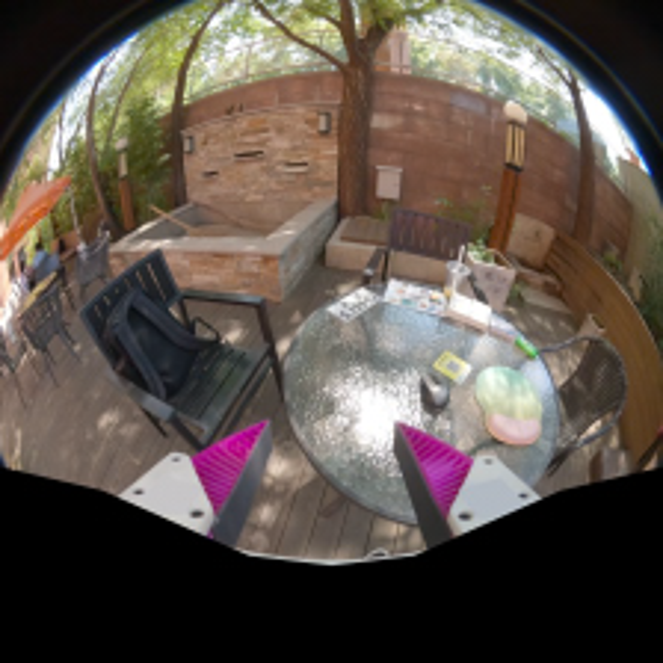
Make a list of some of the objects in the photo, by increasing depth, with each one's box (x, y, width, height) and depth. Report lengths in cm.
- colorful mouse pad: [477, 367, 65, 80], 51.3 cm
- black computer mouse: [420, 373, 30, 35], 52.3 cm
- yellow card: [432, 352, 39, 33], 62.0 cm
- green marker: [515, 337, 24, 21], 66.4 cm
- clear plastic cup: [444, 260, 27, 42], 81.2 cm
- black backpack: [104, 290, 118, 110], 82.2 cm
- black armchair: [80, 252, 201, 198], 96.4 cm
- black armchair: [361, 207, 127, 95], 141.2 cm
- flower pot: [465, 249, 50, 62], 178.0 cm
- white box: [376, 166, 27, 35], 293.0 cm

